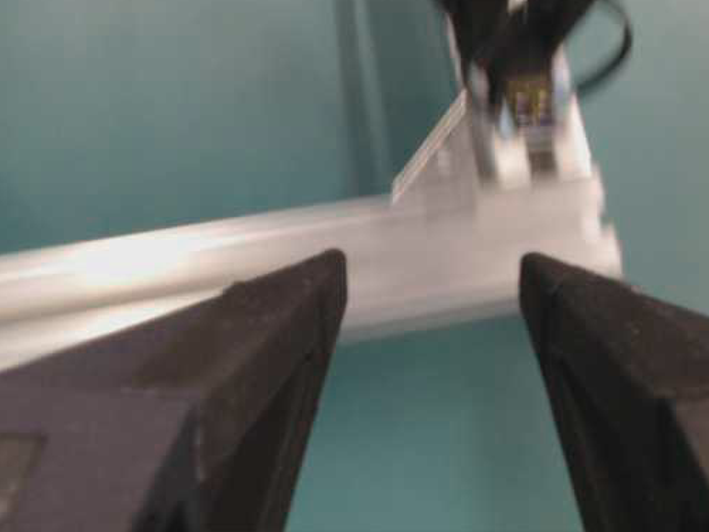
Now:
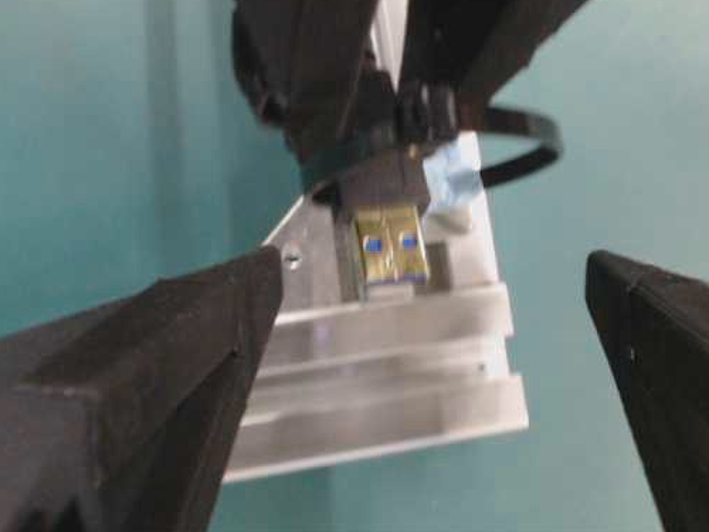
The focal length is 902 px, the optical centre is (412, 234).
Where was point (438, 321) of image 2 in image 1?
[548, 204]
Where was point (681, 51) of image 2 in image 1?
out of view
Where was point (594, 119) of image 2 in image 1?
[650, 91]
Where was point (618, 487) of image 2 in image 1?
hidden
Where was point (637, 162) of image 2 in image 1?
[684, 120]
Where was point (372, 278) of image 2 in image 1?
[509, 139]
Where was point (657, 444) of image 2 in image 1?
on the gripper
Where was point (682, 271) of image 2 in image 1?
out of view
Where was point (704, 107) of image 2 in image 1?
out of view
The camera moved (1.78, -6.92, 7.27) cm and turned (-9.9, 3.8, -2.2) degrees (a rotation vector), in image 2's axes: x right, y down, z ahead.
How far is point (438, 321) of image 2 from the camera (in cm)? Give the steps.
In image 1: (548, 204)
Lens distortion: small
Without the rotation = (548, 204) rotated by (9.9, -3.8, 2.2) degrees = (493, 51)
Parallax in y = 51 − 321 = -270 px
Pixels from centre = 51 − 234 = -183 px
Depth = (focal length × move down − pixels from centre × move ahead) ÷ parallax = (902 × (-6.92) − (-183) × 7.27) ÷ (-270) = (-6241.84 − (-1330.41)) ÷ (-270) = -4911.43 ÷ (-270) = 18.2 cm
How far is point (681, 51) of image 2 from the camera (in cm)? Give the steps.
In image 1: out of view, so can't triangulate
Depth by eye ≈ 23.2 cm
